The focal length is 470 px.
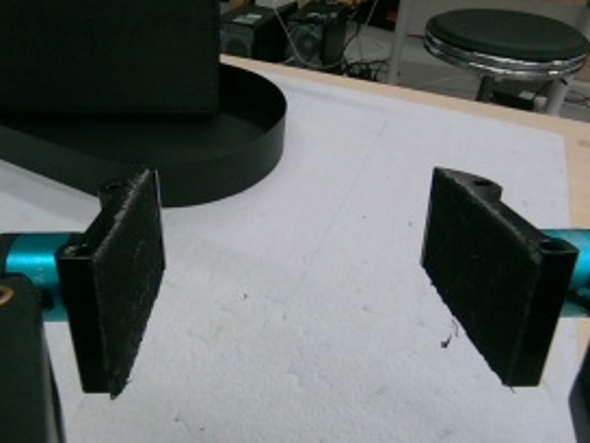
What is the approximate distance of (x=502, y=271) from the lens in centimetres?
8.6

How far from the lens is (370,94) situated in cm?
41.0

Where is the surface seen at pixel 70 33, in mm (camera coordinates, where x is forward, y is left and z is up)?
(324, 160, 134)

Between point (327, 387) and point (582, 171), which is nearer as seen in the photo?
point (327, 387)

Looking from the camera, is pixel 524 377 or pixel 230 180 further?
pixel 230 180

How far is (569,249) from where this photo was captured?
0.254 feet

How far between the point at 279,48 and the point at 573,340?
175.7cm

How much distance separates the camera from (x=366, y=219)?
10.68 inches

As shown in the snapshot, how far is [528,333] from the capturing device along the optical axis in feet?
0.266

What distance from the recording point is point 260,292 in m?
0.220

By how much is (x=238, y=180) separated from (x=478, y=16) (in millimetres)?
1004

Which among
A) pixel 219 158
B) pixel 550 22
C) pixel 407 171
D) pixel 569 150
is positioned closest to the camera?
pixel 219 158

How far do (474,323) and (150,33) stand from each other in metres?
0.311

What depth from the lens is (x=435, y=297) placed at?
0.227 meters

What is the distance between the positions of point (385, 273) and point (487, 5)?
1.618m

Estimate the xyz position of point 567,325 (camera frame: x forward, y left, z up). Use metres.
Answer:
(0.221, -0.122, -0.047)

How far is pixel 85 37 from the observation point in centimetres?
32.5

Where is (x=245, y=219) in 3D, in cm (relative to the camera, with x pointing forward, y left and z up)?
(26.4, 2.8, 0.1)

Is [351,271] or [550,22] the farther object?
[550,22]

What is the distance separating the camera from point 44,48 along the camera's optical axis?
1.067ft

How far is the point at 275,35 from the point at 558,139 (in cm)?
155.4

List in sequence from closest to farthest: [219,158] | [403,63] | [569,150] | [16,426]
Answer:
[16,426] → [219,158] → [569,150] → [403,63]

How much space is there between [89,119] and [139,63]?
59 mm
